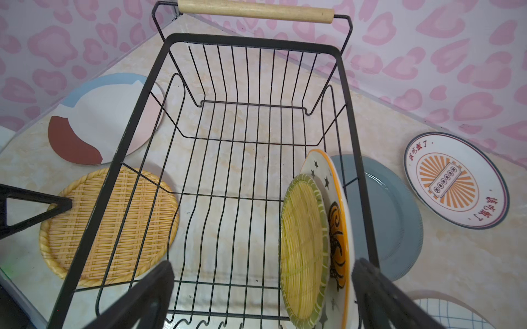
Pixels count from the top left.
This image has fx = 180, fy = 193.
Where, right or left, would the grey-blue plate at (390, 217) be in a top-bottom flipped copy of the picture? Answer: right
In standard image coordinates, is the x value of the grey-blue plate at (390, 217) greater than half the image width? Answer: yes
